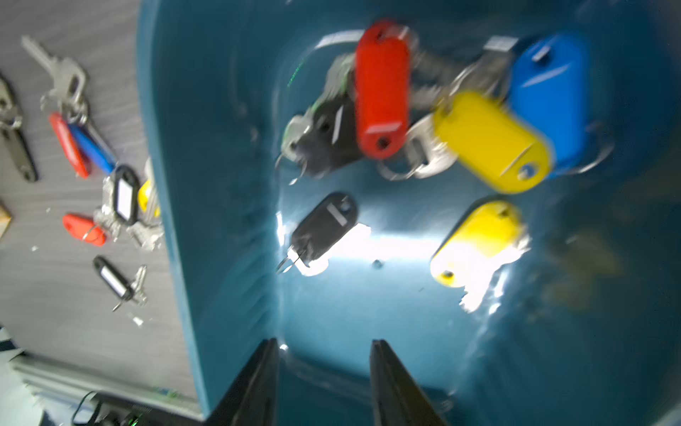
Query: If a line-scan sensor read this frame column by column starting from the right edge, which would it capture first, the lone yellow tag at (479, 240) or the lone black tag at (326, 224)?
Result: The lone yellow tag.
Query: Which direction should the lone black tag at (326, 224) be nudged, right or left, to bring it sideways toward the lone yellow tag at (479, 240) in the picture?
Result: Right.
